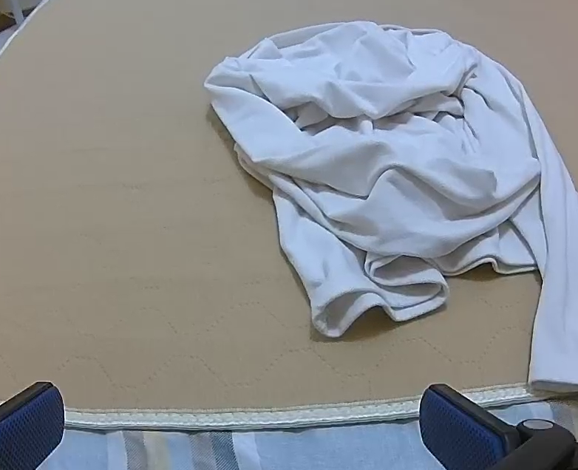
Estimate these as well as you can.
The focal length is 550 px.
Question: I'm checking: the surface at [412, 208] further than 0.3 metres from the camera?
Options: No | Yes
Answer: Yes

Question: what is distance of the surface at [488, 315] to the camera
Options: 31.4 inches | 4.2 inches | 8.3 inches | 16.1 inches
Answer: 16.1 inches

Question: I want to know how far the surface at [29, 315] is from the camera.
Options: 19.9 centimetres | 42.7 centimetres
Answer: 42.7 centimetres

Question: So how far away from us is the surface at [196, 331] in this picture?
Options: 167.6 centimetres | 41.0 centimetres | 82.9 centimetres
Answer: 41.0 centimetres

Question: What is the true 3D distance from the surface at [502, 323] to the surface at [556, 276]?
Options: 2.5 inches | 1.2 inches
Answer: 2.5 inches

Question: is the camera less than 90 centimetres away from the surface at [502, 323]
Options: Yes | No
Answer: Yes

